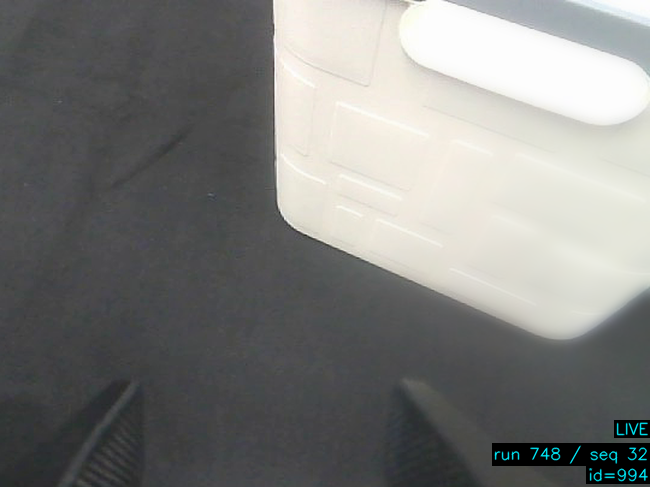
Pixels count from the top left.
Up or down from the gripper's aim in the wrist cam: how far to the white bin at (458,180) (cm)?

up 1.0

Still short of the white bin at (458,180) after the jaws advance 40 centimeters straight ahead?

No.

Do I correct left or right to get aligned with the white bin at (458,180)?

right

